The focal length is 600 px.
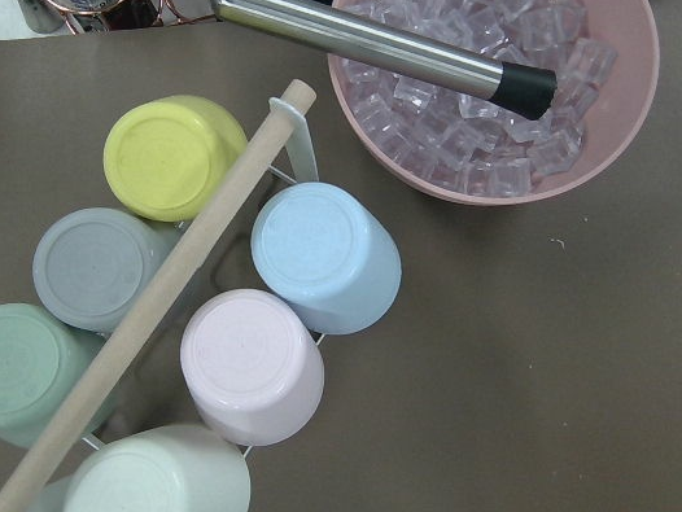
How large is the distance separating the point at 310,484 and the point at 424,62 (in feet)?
0.935

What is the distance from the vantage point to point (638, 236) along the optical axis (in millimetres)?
442

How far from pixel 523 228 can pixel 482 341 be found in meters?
0.088

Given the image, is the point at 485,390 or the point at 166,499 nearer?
the point at 166,499

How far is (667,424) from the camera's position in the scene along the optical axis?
1.386 feet

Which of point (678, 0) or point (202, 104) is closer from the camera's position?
point (202, 104)

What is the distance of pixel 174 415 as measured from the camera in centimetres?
42.2

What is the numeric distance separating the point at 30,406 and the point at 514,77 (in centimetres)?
31.2

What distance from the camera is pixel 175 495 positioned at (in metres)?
0.260

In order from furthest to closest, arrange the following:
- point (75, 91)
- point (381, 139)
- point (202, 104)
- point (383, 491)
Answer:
point (75, 91) → point (383, 491) → point (381, 139) → point (202, 104)

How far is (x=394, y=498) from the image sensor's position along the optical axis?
1.359 ft

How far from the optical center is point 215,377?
0.266 m

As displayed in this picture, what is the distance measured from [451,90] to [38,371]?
11.58 inches

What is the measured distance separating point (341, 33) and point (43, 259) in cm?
19.8

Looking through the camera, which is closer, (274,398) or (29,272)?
(274,398)

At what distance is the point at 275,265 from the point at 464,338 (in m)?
0.201

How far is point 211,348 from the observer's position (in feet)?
0.886

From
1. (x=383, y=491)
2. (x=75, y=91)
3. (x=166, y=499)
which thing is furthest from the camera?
(x=75, y=91)

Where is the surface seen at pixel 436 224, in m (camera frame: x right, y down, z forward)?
(0.070, -0.023, 0.442)

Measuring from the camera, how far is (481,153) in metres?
0.402

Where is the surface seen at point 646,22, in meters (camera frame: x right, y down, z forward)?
(0.185, -0.142, 0.367)

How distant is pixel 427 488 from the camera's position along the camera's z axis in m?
0.415

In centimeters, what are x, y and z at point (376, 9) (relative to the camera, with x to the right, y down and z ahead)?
(2.3, -15.7, 38.3)
